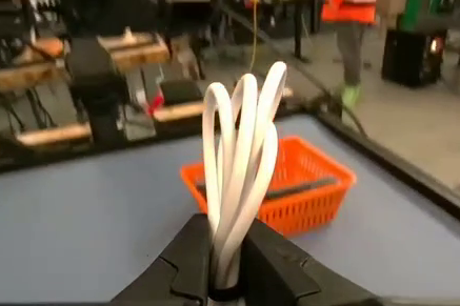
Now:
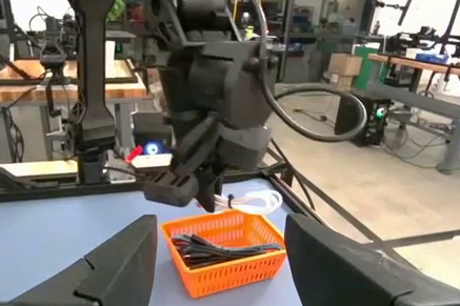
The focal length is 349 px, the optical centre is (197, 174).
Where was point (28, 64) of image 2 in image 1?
[49, 44]
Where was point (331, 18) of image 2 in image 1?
out of view
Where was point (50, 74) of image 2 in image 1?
[66, 48]
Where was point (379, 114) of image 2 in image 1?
[433, 49]
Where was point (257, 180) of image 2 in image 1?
[299, 116]
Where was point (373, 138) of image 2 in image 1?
[428, 77]
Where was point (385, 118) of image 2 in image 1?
[441, 53]
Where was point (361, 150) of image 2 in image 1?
[415, 93]
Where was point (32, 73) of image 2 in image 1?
[52, 51]
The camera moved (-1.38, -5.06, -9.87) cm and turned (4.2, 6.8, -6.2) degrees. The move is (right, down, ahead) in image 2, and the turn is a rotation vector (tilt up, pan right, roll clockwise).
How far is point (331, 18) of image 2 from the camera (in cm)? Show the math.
Match in image 1: out of view, so can't triangulate
Estimated depth ~ 456.2 cm
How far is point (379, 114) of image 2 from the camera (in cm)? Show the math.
Match in image 1: (433, 49)
Lens distortion: small
Without the rotation = (433, 49) rotated by (-4.2, -6.8, 6.2) degrees = (383, 106)
Parallax in y = 106 - 114 = -8 px, too small to triangulate
Estimated depth ~ 304.0 cm
